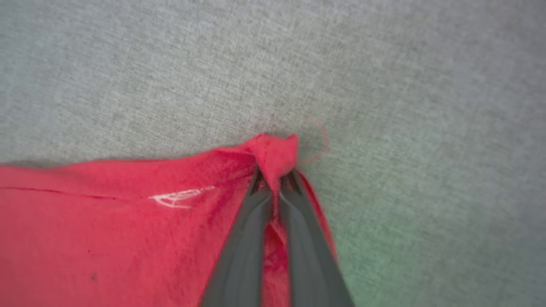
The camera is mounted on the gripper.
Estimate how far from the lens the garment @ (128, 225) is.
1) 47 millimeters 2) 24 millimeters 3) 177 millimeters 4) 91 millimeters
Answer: 4
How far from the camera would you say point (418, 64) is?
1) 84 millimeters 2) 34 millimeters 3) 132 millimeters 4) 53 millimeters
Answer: 1
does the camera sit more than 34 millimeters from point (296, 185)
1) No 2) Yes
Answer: 2
